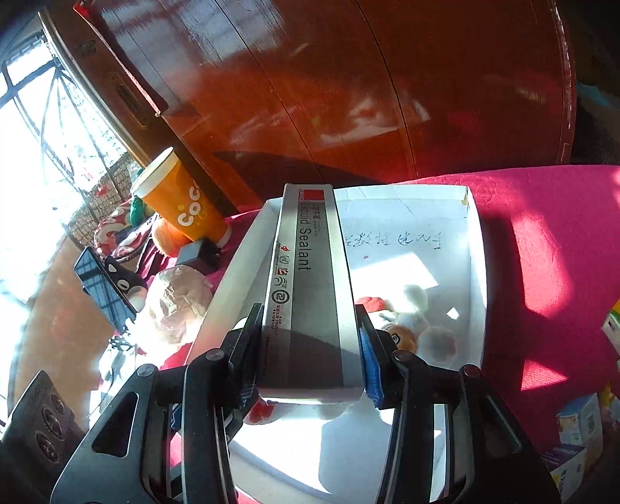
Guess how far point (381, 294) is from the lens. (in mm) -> 210 mm.
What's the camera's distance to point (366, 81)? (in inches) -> Point (366, 81) sits about 8 in away.
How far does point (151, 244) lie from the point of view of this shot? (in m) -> 0.49 m or so.
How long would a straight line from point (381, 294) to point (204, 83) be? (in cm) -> About 31 cm, straight-line.
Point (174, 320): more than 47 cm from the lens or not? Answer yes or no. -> no
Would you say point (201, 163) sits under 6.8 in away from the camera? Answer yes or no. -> no
